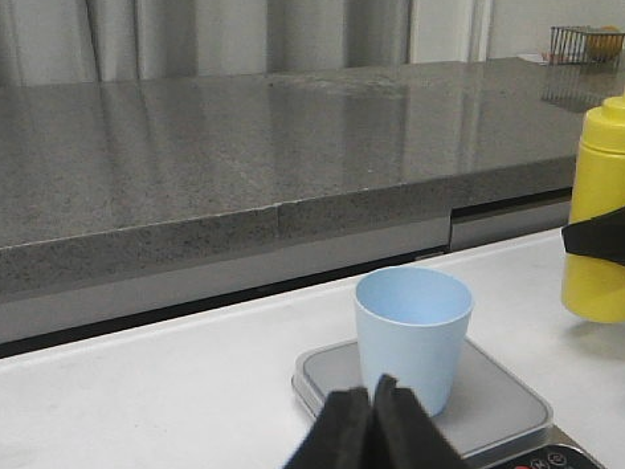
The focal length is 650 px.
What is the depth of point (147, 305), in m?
0.589
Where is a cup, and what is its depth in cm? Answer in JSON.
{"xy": [413, 310], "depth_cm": 44.9}
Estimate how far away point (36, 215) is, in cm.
55.8
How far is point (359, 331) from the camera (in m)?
0.412
